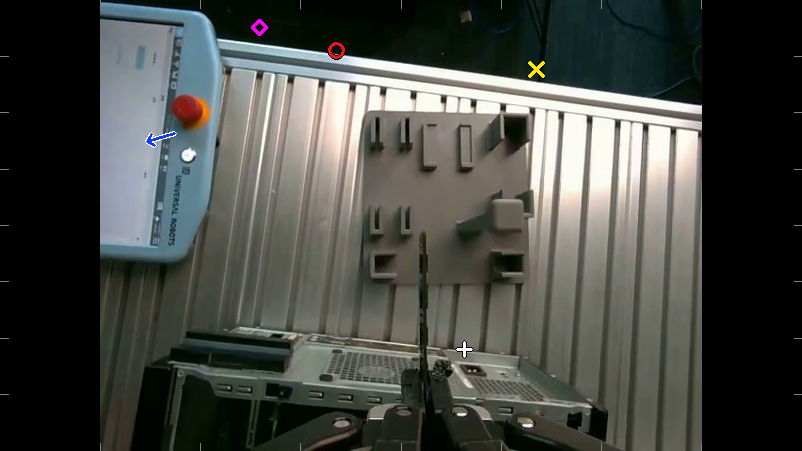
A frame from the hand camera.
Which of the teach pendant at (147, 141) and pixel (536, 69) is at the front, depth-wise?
The teach pendant at (147, 141).
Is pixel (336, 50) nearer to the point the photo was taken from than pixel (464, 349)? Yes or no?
No.
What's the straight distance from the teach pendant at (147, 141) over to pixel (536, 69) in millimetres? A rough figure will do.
1313 mm.
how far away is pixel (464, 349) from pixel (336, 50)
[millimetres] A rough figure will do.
1202 mm.
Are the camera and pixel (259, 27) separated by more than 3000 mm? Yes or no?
No.
